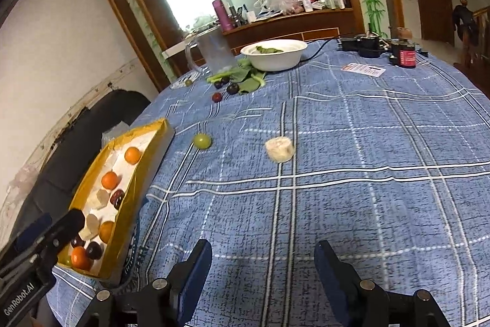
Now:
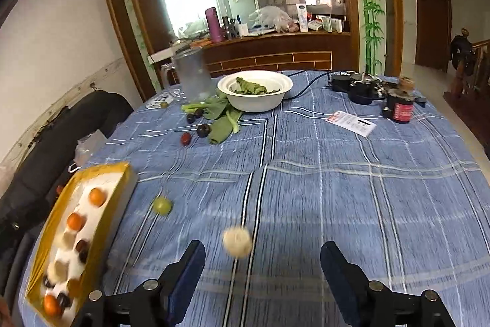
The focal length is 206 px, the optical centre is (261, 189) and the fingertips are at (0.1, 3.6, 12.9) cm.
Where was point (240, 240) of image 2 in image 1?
[282, 143]
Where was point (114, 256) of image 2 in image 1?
[154, 190]
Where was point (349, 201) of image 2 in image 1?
[372, 114]
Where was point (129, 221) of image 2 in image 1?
[170, 160]
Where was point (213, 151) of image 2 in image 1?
[245, 99]
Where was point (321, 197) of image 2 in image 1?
[348, 113]
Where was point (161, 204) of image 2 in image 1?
[201, 139]
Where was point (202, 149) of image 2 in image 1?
[234, 99]
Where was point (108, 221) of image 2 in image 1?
[146, 166]
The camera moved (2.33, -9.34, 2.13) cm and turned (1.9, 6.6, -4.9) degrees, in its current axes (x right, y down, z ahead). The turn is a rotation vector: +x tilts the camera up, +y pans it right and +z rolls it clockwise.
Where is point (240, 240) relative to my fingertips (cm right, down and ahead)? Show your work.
Same point in image 1: (282, 143)
Lens distortion: small
With the camera's turn undone = (282, 143) rotated by (-1.9, -6.6, 4.9) degrees = (262, 151)
Parallax in y = 151 − 240 = -89 px
Pixels from centre = 151 − 189 = -38 px
Depth = (focal length × move down − pixels from centre × move ahead) ÷ parallax = (206 × (-9.34) − (-38) × 2.13) ÷ (-89) = (-1924.04 − (-80.94)) ÷ (-89) = -1843.1 ÷ (-89) = 20.7 cm
Right of the camera ≈ -2.2 cm
Down from the camera ≈ 5.3 cm
From the fingertips = (right, down, depth) − fingertips = (-2.2, 5.3, 20.7) − (0.1, 3.6, 12.9) = (-2.3, 1.7, 7.8) cm
Between the fingers? no
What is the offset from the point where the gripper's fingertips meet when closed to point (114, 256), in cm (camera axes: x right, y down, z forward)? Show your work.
Same point in image 1: (154, 190)
Lens distortion: too large to triangulate
Estimated depth ≈ 21.0 cm
Right of the camera ≈ -19.5 cm
Down from the camera ≈ 8.9 cm
From the fingertips = (right, down, depth) − fingertips = (-19.5, 8.9, 21.0) − (0.1, 3.6, 12.9) = (-19.6, 5.3, 8.1) cm
Between the fingers? no
